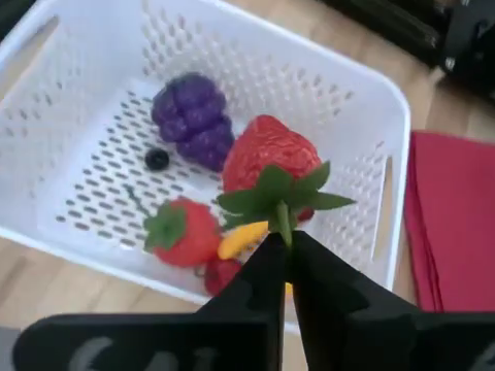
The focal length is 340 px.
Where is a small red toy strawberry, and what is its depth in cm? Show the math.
Location: (184, 238)
Endpoints: (148, 233), (219, 230)
Apparent size = sqrt((219 - 148)**2 + (233 - 230)**2) = 71 px
Real size ~ 4.0 cm
Depth = focal length * real size / apparent size = 340 * 4.0 / 71 = 19.2 cm
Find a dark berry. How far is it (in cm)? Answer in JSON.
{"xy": [156, 159], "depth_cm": 22.2}
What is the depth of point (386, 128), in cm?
19.5
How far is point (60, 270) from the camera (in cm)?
19.3
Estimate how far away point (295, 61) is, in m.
0.198
